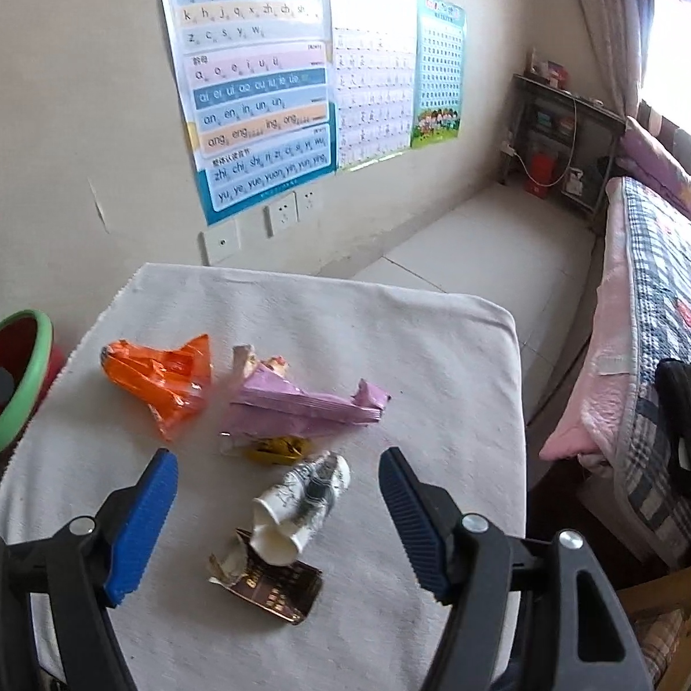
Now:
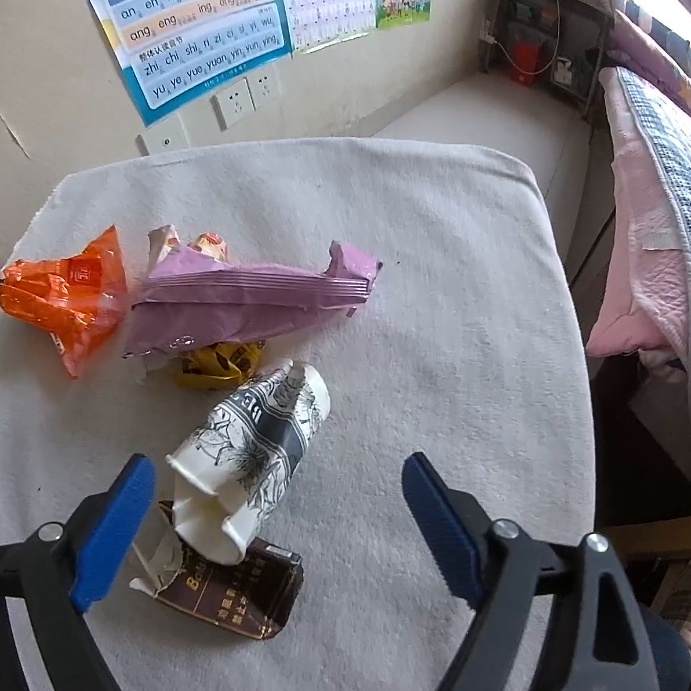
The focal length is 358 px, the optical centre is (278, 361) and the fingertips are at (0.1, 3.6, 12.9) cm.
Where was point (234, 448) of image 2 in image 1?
[295, 498]
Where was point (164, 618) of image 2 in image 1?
[222, 610]
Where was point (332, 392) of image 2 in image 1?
[351, 474]
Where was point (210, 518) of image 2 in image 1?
[274, 538]
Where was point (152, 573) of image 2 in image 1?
[226, 573]
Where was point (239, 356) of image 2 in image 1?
[296, 445]
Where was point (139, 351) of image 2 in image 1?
[234, 433]
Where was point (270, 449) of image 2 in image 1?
[314, 501]
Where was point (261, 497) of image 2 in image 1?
[311, 524]
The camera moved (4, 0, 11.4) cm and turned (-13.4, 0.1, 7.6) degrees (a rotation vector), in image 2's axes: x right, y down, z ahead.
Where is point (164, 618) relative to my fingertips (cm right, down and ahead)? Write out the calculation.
Same point in image 1: (222, 610)
Lens distortion: significant, but it mostly cancels in the depth
Without the rotation = (222, 610) rotated by (13.4, -0.1, -7.6) degrees = (252, 506)
Parallax in y = 506 - 618 = -112 px
Pixels from centre = 506 - 361 = 145 px
Depth = (focal length * move down - pixels from centre * move ahead) / parallax = (358 * 0 - 145 * 11.4) / (-112) = (0 - 1653) / (-112) = -1653 / (-112) = 14.8 cm
Right of the camera: about -6.1 cm
Down from the camera: about 13.8 cm
Offset = (right, down, depth) - fingertips = (-6.1, 13.8, 14.8) - (0.1, 3.6, 12.9) = (-6.2, 10.2, 1.9) cm
Between the fingers? no
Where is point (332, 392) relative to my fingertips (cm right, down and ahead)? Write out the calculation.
Same point in image 1: (351, 474)
Lens distortion: too large to triangulate
Depth by eye: about 19.6 cm
Right of the camera = (x - centre x) * depth / focal length = (332 - 278) * 19.6 / 358 = 3.0 cm
Down from the camera = (y - centre y) * depth / focal length = (392 - 361) * 19.6 / 358 = 1.7 cm
Offset = (right, down, depth) - fingertips = (3.0, 1.7, 19.6) - (0.1, 3.6, 12.9) = (2.9, -1.9, 6.7) cm
Between the fingers? no
